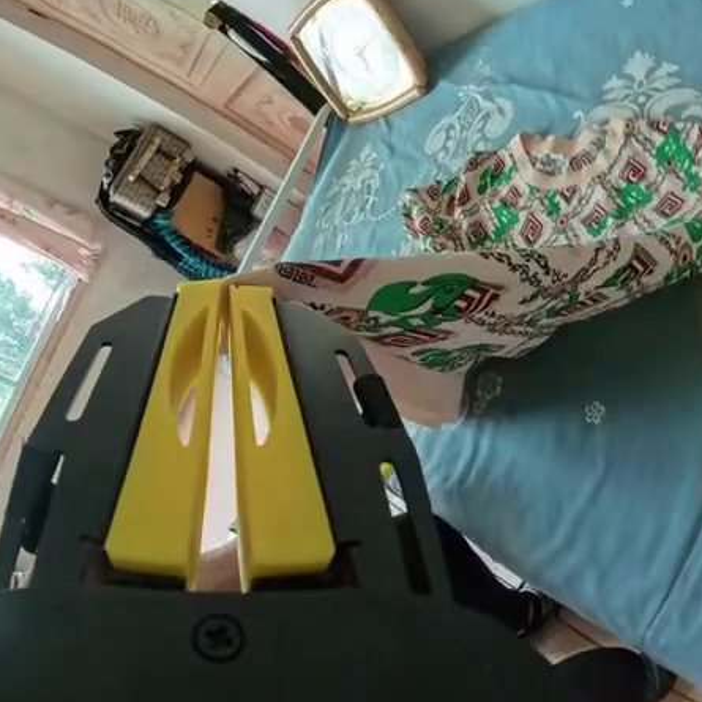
1. So how far away from us is the spot at <67, 188> in this picture?
The spot at <67, 188> sits about 8.5 ft away.
2. What distance is the spot at <201, 253> from the camera at?
About 8.4 ft from the camera.
3. Along the optical axis, what's the offset from the spot at <79, 540> to the spot at <70, 134>?
8.2 ft more distance.
4. Is the spot at <32, 325> nearer than 20 ft to the camera or not?
Yes
5. What's the straight distance from the spot at <201, 253> over to the spot at <343, 459>?
Somewhere around 8.9 ft.
6. is the camera less than 0.4 ft away from the spot at <343, 459>
Yes
7. I'd like to know the distance between the spot at <357, 507> and the spot at <67, 188>.
Estimated: 11.3 ft.
